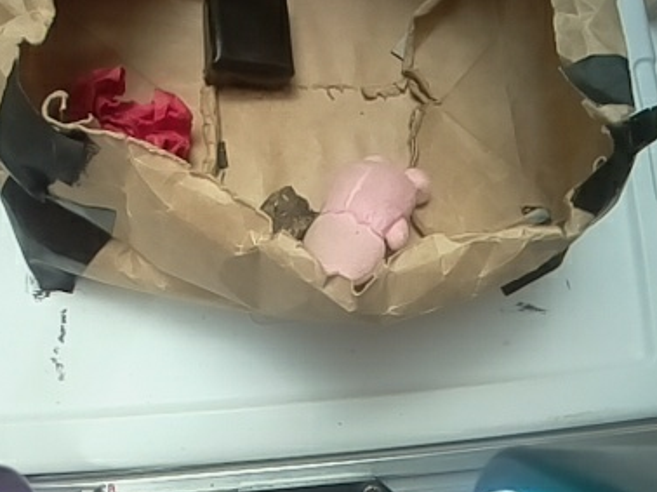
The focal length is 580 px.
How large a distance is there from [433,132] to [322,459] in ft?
0.578

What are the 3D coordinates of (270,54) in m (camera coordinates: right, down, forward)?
(-0.028, -0.095, 0.290)

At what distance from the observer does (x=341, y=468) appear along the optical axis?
0.277 m

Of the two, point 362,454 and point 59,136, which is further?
point 362,454

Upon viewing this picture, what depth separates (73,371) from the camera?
26.9 cm

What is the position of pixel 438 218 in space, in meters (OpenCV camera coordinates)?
(0.056, -0.014, 0.302)

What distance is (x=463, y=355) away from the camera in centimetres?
29.3

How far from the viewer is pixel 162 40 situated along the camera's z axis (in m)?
0.302

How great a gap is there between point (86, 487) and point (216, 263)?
0.518 feet

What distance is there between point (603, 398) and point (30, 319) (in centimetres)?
29.3

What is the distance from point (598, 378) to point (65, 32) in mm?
330

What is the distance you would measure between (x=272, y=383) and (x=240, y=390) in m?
0.016

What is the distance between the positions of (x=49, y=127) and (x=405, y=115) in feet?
0.646

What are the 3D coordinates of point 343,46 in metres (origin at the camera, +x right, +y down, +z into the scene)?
(0.008, -0.106, 0.316)

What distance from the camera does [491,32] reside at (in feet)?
1.048

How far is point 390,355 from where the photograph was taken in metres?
0.288

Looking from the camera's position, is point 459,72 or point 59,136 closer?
point 59,136

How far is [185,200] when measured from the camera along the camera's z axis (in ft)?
0.554

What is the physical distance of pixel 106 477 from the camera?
0.264 meters

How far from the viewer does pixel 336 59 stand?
31.5cm

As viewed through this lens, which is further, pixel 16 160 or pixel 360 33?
pixel 360 33
